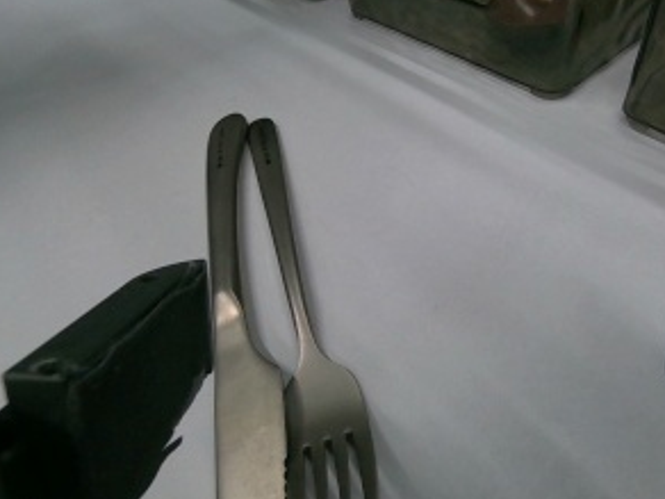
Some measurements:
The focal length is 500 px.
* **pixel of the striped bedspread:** No striped bedspread visible
* **the surface at (x=272, y=87) depth (from camera):** 25.8 centimetres
